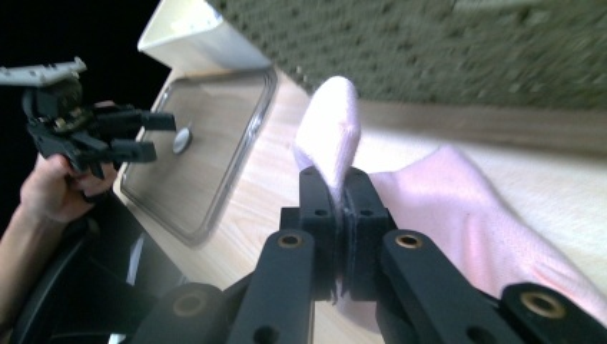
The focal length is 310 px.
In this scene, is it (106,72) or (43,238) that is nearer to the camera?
(43,238)

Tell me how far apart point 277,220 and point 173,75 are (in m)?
0.42

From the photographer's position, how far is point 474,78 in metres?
0.15

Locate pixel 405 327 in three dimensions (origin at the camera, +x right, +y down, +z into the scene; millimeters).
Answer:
(21, 31, 62)

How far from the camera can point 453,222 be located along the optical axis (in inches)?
5.99

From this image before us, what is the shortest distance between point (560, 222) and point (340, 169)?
104 mm

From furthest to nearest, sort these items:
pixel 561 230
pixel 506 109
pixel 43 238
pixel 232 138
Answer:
pixel 43 238 → pixel 232 138 → pixel 506 109 → pixel 561 230

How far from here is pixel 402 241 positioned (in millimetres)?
72

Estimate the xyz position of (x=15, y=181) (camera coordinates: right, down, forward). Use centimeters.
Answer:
(-95.3, 3.1, 102.4)

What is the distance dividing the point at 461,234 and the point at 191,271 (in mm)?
245

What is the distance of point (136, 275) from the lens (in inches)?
60.44

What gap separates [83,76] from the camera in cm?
108.6

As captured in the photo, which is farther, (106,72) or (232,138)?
(106,72)

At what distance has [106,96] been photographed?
3.749 feet

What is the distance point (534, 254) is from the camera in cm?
11.2

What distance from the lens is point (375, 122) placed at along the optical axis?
220 mm

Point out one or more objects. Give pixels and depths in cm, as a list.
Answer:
- sock (337, 144): 12.0 cm

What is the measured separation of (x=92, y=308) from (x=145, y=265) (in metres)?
1.19
